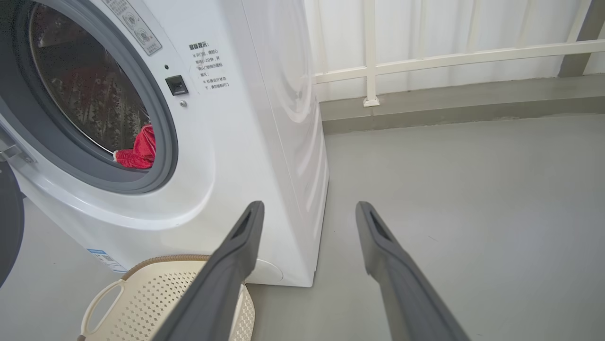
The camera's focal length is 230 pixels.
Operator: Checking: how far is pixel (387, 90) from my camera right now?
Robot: Somewhere near 44.5 inches.
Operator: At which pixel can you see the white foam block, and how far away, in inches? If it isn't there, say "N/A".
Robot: N/A
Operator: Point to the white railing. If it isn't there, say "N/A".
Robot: (424, 61)
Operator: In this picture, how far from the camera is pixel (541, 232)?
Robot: It's about 19.2 inches away.
